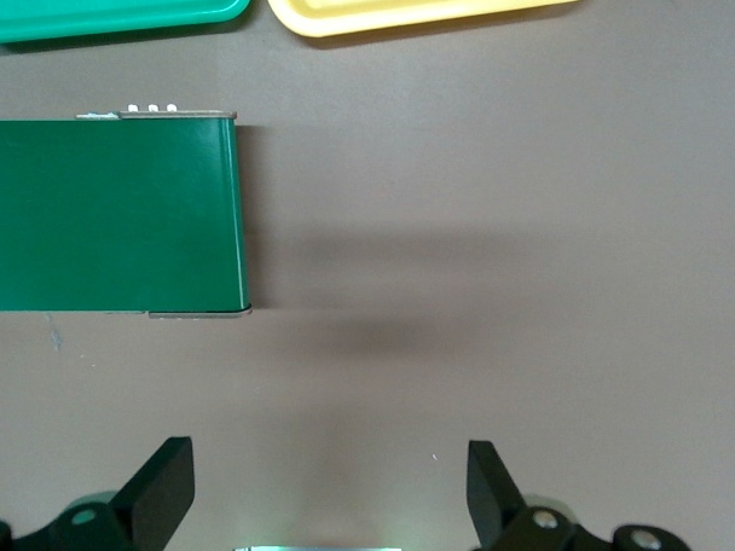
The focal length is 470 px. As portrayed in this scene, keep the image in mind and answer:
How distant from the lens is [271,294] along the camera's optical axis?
1.477 feet

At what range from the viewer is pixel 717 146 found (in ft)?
1.338

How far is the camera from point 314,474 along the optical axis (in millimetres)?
512

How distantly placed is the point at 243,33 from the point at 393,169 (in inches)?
6.57

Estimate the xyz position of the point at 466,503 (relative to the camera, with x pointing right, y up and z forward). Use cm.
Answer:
(11.1, -25.8, 52.2)

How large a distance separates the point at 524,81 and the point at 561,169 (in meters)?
0.083

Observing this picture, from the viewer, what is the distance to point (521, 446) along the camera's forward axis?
0.499 metres

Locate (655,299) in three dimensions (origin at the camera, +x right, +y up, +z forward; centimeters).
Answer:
(27.9, -2.3, 44.9)

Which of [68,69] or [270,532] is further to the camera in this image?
[270,532]

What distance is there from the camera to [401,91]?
1.302ft

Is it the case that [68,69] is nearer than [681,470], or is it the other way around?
[68,69]

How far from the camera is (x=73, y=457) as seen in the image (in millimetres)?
508

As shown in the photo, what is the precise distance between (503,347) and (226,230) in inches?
11.25

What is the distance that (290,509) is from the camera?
52.6cm

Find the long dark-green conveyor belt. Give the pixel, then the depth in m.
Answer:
(110,213), 0.358 m

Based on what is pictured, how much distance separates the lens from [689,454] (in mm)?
501

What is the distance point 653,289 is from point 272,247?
1.198 feet

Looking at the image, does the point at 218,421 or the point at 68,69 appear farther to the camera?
the point at 218,421
